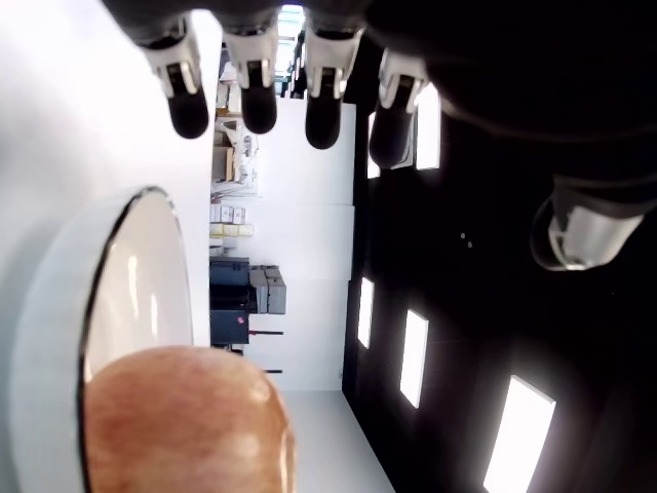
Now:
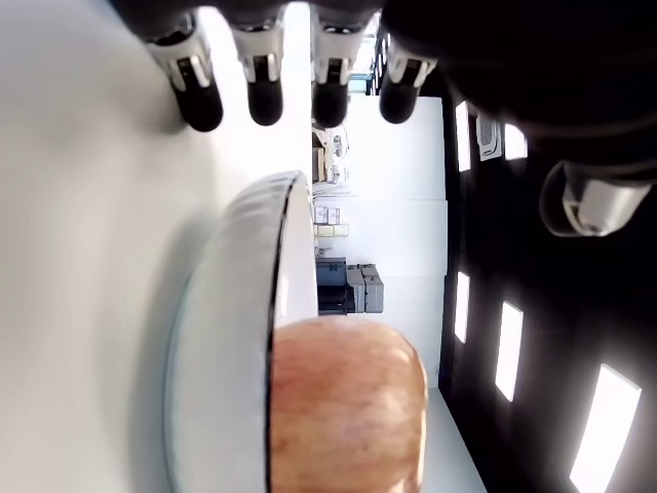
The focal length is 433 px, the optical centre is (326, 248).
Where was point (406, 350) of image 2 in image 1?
[260, 390]
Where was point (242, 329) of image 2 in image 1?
[57, 370]
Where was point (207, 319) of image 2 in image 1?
[31, 354]
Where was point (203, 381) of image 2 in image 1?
[28, 421]
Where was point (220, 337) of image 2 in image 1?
[39, 375]
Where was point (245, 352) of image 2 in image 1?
[60, 397]
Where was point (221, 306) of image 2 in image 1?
[42, 341]
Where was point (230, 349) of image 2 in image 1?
[47, 391]
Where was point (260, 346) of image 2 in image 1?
[72, 392]
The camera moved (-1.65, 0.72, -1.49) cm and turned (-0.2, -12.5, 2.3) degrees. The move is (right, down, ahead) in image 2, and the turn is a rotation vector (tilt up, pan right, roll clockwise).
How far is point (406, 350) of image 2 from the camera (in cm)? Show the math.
Match in image 1: (260, 390)
Lens distortion: too large to triangulate
Estimated depth ≈ 13.1 cm
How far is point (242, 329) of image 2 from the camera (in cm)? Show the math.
Match in image 1: (57, 370)
Lens distortion: too large to triangulate
Estimated depth ≈ 8.9 cm
